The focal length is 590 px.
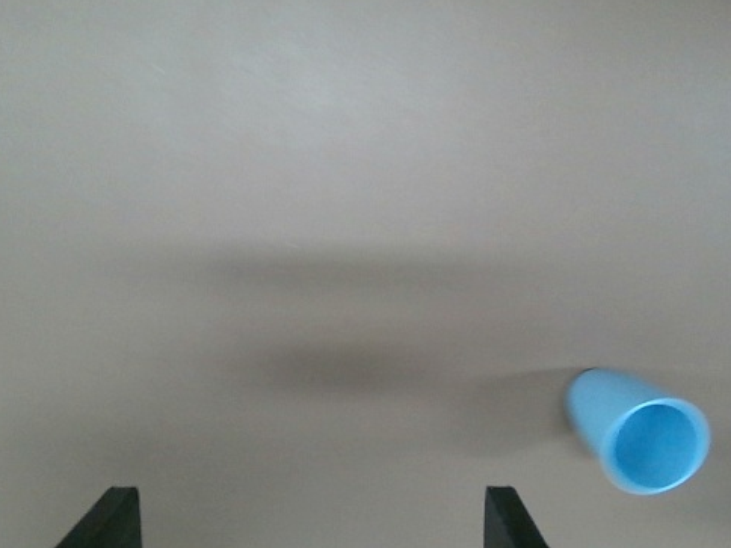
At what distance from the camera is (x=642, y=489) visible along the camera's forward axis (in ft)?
1.505

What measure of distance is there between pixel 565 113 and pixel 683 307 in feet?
0.678

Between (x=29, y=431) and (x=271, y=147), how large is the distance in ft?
1.083

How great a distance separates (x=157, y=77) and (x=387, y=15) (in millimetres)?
185

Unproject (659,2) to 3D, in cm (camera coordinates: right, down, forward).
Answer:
(23.3, -21.6, 46.9)

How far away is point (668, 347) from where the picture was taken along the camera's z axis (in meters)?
0.535

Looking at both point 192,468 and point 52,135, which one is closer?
point 52,135

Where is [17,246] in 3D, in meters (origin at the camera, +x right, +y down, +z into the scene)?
(-0.289, -0.023, 0.476)

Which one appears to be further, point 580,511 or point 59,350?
point 580,511

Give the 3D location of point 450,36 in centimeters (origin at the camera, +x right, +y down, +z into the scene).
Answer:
(6.7, -18.7, 46.3)

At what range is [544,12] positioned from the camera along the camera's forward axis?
464 millimetres

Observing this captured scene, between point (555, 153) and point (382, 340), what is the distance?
0.702 ft

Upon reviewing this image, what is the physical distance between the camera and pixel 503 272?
50.9cm

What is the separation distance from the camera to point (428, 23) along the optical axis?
459 mm

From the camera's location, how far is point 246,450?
0.527 metres

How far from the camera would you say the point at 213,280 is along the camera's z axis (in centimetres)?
49.6

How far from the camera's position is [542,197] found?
49.6 centimetres

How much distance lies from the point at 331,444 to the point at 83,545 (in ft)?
1.403

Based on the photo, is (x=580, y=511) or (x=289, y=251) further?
(x=580, y=511)

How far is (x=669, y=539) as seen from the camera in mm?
577

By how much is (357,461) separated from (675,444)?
0.270m
